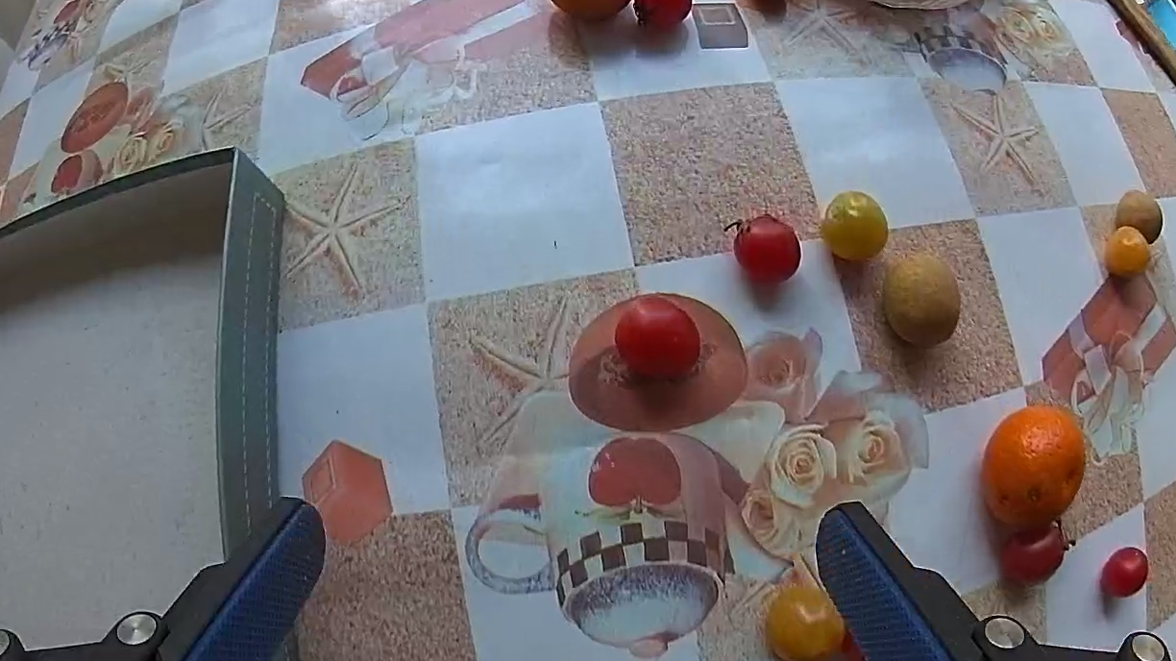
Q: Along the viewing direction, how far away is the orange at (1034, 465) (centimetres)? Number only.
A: 13.7
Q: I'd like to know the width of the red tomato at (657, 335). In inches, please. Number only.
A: 1.0
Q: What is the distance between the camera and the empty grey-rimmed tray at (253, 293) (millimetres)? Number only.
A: 162
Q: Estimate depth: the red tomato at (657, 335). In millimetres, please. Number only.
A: 162
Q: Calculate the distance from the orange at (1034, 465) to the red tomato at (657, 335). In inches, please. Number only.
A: 5.0
